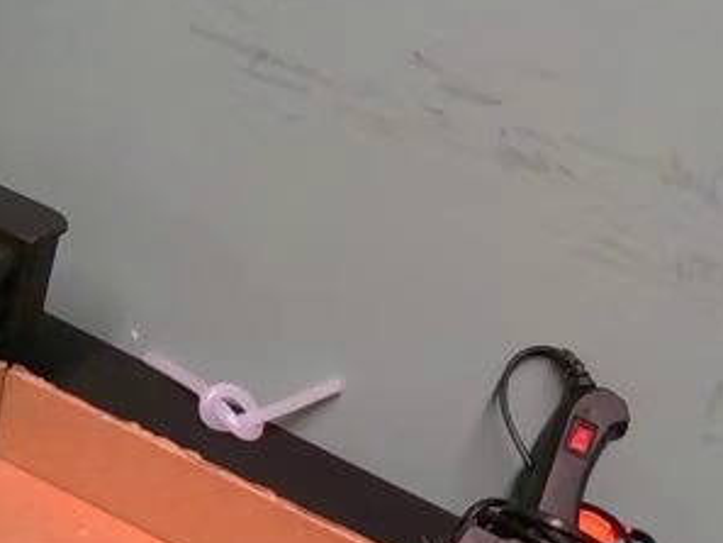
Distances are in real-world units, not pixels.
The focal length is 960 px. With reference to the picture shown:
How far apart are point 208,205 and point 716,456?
0.812ft

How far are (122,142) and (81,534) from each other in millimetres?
186

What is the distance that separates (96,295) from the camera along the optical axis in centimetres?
47.9

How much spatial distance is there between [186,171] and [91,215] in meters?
0.058

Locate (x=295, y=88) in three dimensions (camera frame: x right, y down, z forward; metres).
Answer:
(-0.027, -0.075, 0.414)

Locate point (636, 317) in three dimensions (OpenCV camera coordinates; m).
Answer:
(0.111, 0.019, 0.382)

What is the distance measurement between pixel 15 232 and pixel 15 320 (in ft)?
0.106

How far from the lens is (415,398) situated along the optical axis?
1.403 feet

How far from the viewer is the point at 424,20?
1.270 feet

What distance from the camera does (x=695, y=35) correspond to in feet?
1.153

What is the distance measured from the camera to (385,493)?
1.421 ft

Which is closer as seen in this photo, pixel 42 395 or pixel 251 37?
pixel 42 395

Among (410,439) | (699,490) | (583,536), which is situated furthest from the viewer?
(410,439)

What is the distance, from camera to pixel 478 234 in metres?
0.399

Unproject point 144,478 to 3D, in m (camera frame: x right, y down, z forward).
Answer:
(-0.079, 0.076, 0.352)

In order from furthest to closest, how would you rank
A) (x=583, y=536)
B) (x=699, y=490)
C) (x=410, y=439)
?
(x=410, y=439), (x=699, y=490), (x=583, y=536)

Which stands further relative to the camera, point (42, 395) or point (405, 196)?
point (405, 196)

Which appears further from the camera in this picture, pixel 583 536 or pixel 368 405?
pixel 368 405

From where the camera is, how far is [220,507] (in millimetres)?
344

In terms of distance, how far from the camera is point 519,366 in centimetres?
40.5

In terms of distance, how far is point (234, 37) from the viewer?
1.375 feet

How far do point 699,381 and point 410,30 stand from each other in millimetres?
182

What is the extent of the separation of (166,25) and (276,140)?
0.221 ft
